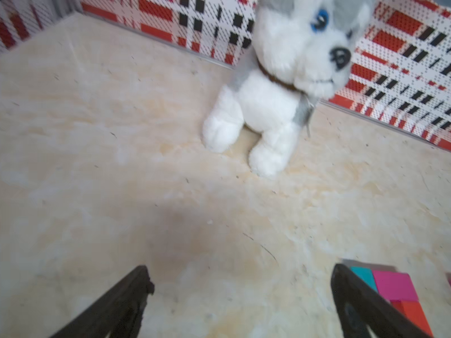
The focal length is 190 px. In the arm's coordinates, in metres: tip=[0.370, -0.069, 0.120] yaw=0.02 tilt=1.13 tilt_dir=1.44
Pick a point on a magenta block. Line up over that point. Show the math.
Magenta block: pixel (394, 283)
Going straight down, the gripper lands at: (202, 295)
Gap right in the picture ≈ 0.228 m
Gap up in the picture ≈ 0.015 m
Picture right, in the arm's axes = (cos(yaw), sin(yaw)) = (cos(0.02), sin(0.02)) = (1.000, 0.020)
Picture up, in the arm's axes = (-sin(yaw), cos(yaw)) = (-0.020, 1.000)
Move = gap right * picture right + gap up * picture up = 0.228 * (1.000, 0.020) + 0.015 * (-0.020, 1.000) = (0.228, 0.020) m
New position = tip + move = (0.370, -0.069) + (0.228, 0.020) = (0.598, -0.049) m
Length of the move = sqrt(0.228^2 + 0.020^2) = 0.229 m
Already lined up (within 0.02 m)? 0.229 >= 0.02, so no
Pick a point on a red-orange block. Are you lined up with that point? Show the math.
Red-orange block: pixel (411, 310)
Going straight down, the gripper lands at: (202, 295)
Gap right in the picture ≈ 0.239 m
Gap up in the picture ≈ -0.010 m
Picture right, in the arm's axes = (cos(yaw), sin(yaw)) = (cos(0.02), sin(0.02)) = (1.000, 0.020)
Picture up, in the arm's axes = (-sin(yaw), cos(yaw)) = (-0.020, 1.000)
Move = gap right * picture right + gap up * picture up = 0.239 * (1.000, 0.020) + (-0.010) * (-0.020, 1.000) = (0.239, -0.005) m
New position = tip + move = (0.370, -0.069) + (0.239, -0.005) = (0.609, -0.074) m
Length of the move = sqrt(0.239^2 + (-0.005)^2) = 0.239 m
Lined up (within 0.02 m)? 0.239 >= 0.02, so no
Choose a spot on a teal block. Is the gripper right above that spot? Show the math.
Teal block: pixel (364, 270)
Going straight down, the gripper lands at: (202, 295)
Gap right in the picture ≈ 0.189 m
Gap up in the picture ≈ 0.026 m
Picture right, in the arm's axes = (cos(yaw), sin(yaw)) = (cos(0.02), sin(0.02)) = (1.000, 0.020)
Picture up, in the arm's axes = (-sin(yaw), cos(yaw)) = (-0.020, 1.000)
Move = gap right * picture right + gap up * picture up = 0.189 * (1.000, 0.020) + 0.026 * (-0.020, 1.000) = (0.188, 0.030) m
New position = tip + move = (0.370, -0.069) + (0.188, 0.030) = (0.558, -0.039) m
Length of the move = sqrt(0.188^2 + 0.030^2) = 0.190 m
Lined up (within 0.02 m)? 0.190 >= 0.02, so no
